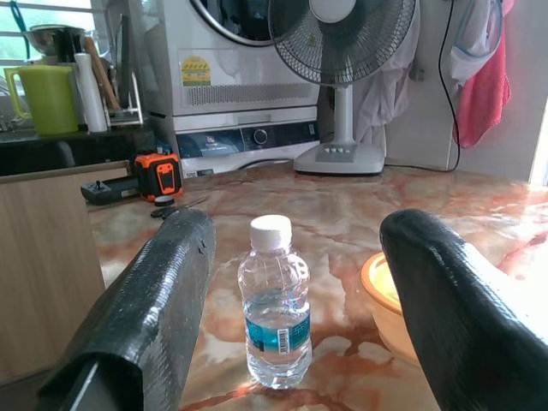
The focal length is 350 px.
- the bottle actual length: 5.3 in
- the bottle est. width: 1.9 in
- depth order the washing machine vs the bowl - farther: the washing machine
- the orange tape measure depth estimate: 28.2 in
